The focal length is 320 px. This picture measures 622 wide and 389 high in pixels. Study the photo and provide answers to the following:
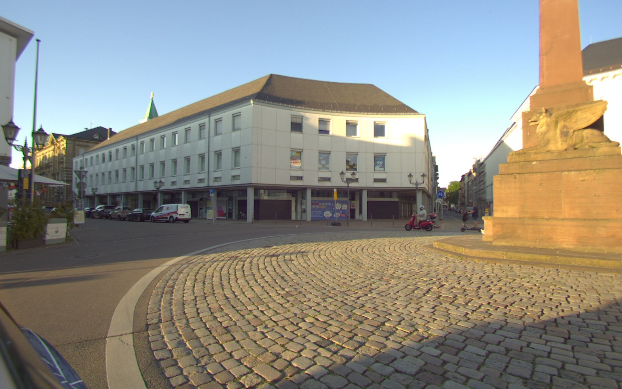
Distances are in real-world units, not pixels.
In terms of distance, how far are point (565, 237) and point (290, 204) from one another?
29.8 metres

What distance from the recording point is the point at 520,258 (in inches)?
282

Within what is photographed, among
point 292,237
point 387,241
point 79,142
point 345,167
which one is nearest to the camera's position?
point 387,241

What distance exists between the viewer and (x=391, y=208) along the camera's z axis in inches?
1517

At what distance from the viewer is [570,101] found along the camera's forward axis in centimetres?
847

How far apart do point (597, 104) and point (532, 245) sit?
3.50 meters

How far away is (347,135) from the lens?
119ft

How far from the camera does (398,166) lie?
35657mm

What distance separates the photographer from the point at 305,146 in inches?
1335

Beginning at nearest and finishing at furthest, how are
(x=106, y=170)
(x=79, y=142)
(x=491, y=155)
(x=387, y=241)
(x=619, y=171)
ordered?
(x=619, y=171)
(x=387, y=241)
(x=106, y=170)
(x=491, y=155)
(x=79, y=142)

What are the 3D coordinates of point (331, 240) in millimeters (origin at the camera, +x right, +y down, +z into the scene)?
(1014, 1794, 12776)

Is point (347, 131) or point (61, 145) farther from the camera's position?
point (61, 145)

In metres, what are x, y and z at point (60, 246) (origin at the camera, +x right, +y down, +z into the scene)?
(-9.21, 1.95, 12.11)

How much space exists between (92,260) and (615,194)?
1272 centimetres

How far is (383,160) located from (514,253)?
29429 millimetres

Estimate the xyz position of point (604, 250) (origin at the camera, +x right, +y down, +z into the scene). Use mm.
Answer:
(6599, 1218, 7164)

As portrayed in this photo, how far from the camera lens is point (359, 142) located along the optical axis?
35539 millimetres

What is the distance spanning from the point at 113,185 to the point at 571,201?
6023 cm

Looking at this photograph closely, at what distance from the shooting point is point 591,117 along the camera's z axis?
764cm

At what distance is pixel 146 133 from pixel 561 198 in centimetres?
5428

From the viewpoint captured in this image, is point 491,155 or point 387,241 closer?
point 387,241

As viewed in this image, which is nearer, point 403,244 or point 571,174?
point 571,174

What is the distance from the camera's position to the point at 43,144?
12.3 m
